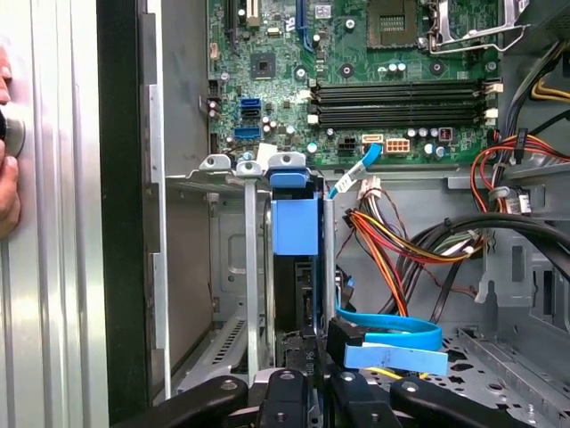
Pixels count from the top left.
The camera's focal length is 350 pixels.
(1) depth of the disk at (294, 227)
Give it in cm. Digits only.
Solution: 16.6
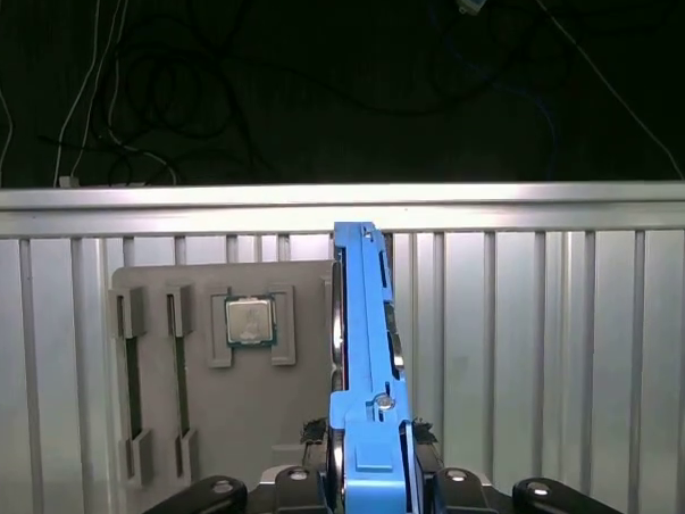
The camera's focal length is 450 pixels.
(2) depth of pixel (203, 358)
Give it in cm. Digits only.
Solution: 34.0
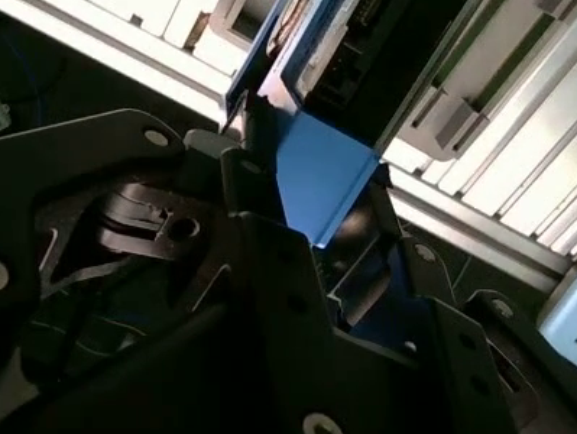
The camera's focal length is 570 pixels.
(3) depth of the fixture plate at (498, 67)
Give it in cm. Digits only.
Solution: 40.1
